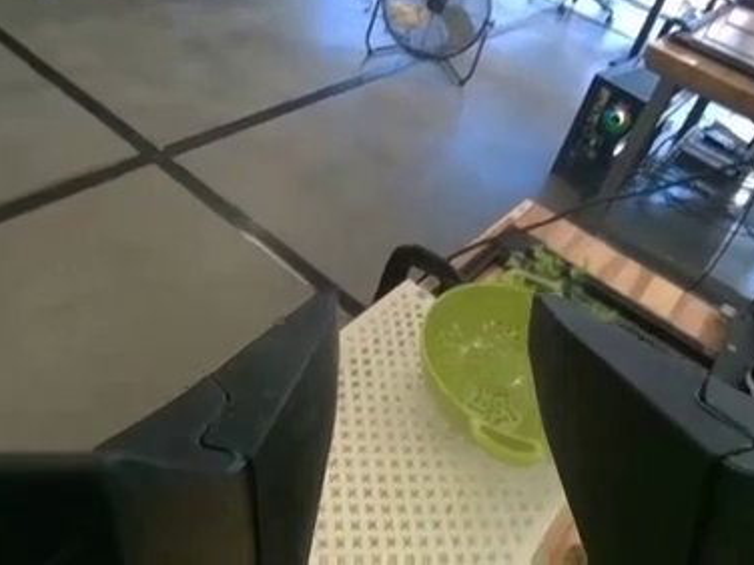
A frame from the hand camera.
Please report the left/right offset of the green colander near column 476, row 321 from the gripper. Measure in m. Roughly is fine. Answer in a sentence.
The lateral shift required before the jaws line up with the green colander near column 476, row 321 is 0.06 meters right.

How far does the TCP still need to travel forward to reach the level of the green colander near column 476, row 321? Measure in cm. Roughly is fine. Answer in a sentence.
The approach-axis offset between the TCP and the green colander near column 476, row 321 is 38 centimeters.

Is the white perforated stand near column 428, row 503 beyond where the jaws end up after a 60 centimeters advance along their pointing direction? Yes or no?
No

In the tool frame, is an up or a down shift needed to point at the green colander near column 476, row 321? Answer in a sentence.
In the gripper's frame, the vertical direction toward the green colander near column 476, row 321 is down.

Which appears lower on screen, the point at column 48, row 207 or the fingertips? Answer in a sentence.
The fingertips are lower in the frame.

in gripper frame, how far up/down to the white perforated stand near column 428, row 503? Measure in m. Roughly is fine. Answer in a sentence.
The TCP, moving up or down in the tool frame to center on the white perforated stand near column 428, row 503, needs to go 0.29 meters down.

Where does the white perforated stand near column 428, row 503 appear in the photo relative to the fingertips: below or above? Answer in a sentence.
In the photo, the white perforated stand near column 428, row 503 is below the fingertips.

